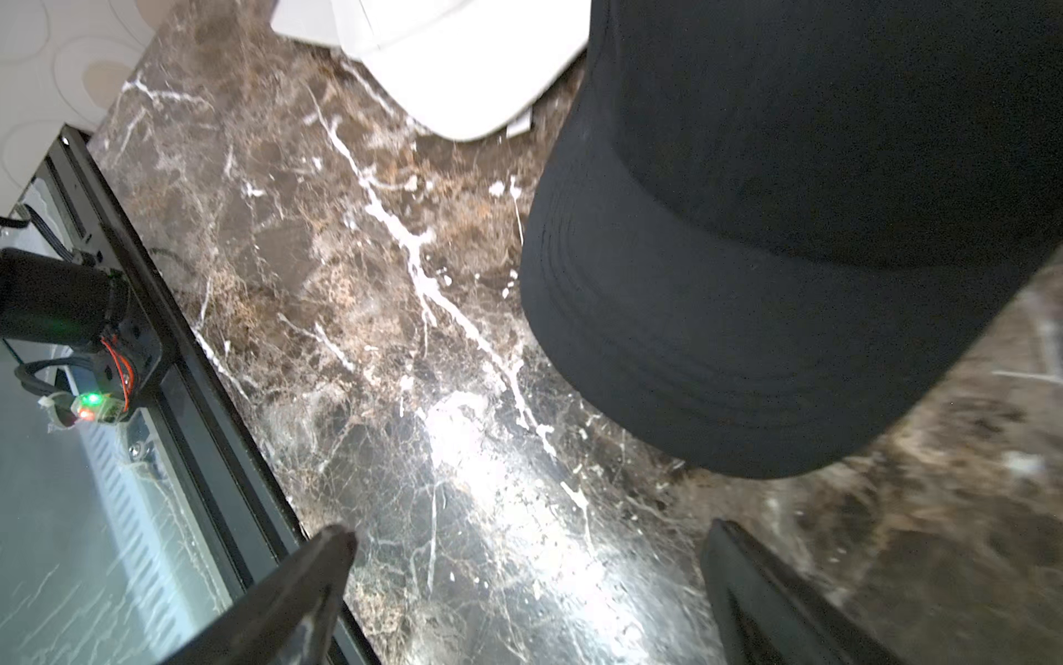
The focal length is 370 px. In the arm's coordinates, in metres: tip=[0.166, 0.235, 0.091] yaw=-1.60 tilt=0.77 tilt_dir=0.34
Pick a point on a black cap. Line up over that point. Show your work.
Black cap: at (751, 269)
Going straight down, the gripper lands at: (589, 494)
Gap right in the image ≈ 0.069 m
Gap up in the image ≈ 0.082 m
Image right, in the arm's axes = (cos(yaw), sin(yaw)) = (cos(-1.60), sin(-1.60)) = (-0.029, -1.000)
Image up, in the arm's axes = (-sin(yaw), cos(yaw)) = (1.000, -0.029)
Move = gap right × image right + gap up × image up = 0.069 × (-0.029, -1.000) + 0.082 × (1.000, -0.029) = (0.080, -0.071) m
Target = tip + move = (0.166, 0.235) + (0.080, -0.071) = (0.246, 0.164) m
Length of the move = √(0.080² + (-0.071)²) = 0.107 m
Lined up before the move (within 0.02 m)? 0.107 ≥ 0.02, so no
